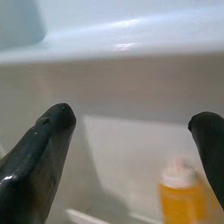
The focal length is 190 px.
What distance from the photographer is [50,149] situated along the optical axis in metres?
0.068

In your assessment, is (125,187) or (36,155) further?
(125,187)

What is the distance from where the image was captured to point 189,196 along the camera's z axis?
0.163m

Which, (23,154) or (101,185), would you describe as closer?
(23,154)

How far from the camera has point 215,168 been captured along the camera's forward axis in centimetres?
7.7

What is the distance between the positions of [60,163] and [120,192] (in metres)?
0.208

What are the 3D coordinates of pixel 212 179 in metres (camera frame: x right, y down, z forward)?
(0.044, 0.029, 0.078)

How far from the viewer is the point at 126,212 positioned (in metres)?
0.272

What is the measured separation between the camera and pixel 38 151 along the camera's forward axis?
0.206ft

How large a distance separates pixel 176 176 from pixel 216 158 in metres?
0.103

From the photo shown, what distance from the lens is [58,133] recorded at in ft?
0.244

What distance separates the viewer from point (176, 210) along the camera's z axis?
0.557 feet

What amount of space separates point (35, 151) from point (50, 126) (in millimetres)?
13

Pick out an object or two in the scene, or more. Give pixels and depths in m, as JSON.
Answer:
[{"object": "bottle", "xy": [180, 191], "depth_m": 0.165}]

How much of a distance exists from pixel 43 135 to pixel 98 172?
219 mm

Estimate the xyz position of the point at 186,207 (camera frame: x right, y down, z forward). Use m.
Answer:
(0.067, 0.087, 0.165)

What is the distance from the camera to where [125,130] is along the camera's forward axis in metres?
0.199

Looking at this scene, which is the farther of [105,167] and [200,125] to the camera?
[105,167]
